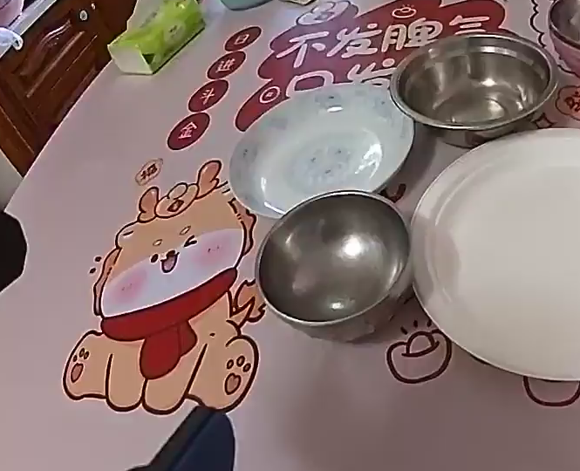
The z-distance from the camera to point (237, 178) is 49.3 centimeters.
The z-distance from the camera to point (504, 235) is 37.6 centimeters.
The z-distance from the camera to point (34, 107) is 152.4 centimeters.
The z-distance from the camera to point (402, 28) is 62.2 centimeters.
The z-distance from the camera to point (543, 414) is 28.7 centimeters.
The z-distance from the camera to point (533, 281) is 34.4 centimeters.
